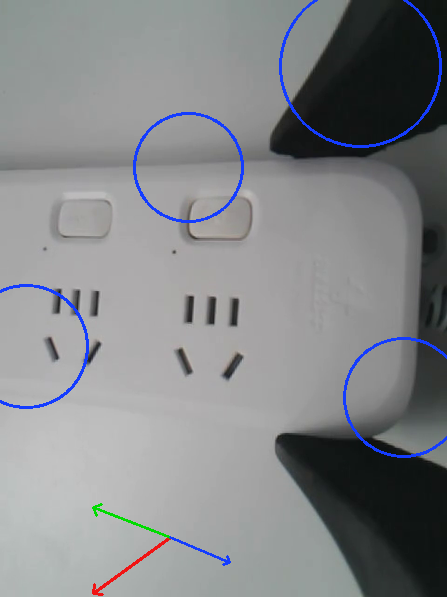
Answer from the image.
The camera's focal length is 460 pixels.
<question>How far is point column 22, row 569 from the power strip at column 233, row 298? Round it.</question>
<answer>about 13 centimeters</answer>
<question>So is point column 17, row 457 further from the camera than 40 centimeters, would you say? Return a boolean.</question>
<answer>false</answer>
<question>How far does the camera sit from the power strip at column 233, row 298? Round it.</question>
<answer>about 12 centimeters</answer>
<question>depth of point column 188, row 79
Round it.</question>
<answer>about 16 centimeters</answer>
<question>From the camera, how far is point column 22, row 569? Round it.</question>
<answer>about 16 centimeters</answer>
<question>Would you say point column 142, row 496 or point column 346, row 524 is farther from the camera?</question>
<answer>point column 142, row 496</answer>
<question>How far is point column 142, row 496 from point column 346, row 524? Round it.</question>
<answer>about 9 centimeters</answer>
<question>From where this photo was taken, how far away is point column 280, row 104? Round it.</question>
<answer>about 15 centimeters</answer>
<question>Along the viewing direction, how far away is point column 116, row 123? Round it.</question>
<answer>about 17 centimeters</answer>
